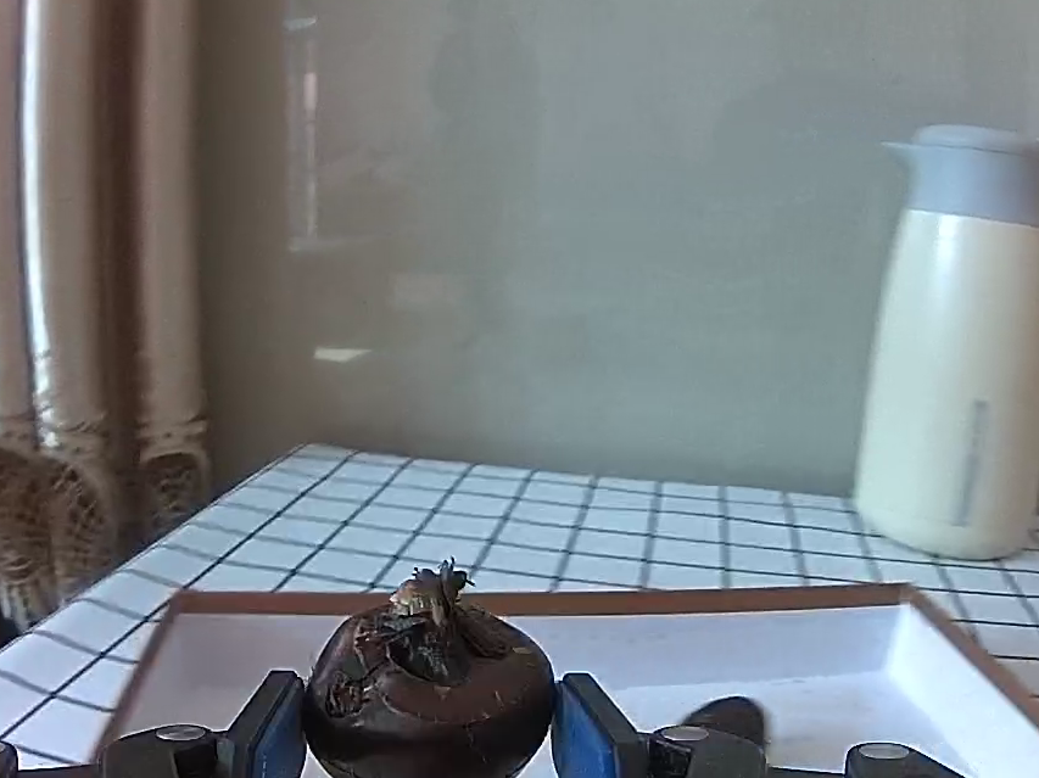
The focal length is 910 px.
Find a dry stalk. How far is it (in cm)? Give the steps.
Position in the image: (435, 613)
Opposite edges: (331, 710), (472, 604)
Size in the image = sqrt((472 - 331)**2 + (710 - 604)**2) = 176 px
Real size ~ 2.9 cm
Distance from the camera = focal length * real size / size in the image = 910 * 2.9 / 176 = 15.0 cm
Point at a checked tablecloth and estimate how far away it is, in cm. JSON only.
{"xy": [434, 511], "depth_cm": 61.4}
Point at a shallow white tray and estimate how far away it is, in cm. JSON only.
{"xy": [909, 658], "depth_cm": 37.6}
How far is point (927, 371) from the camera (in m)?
0.51
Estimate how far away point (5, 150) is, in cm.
61.5
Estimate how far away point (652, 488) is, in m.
0.66
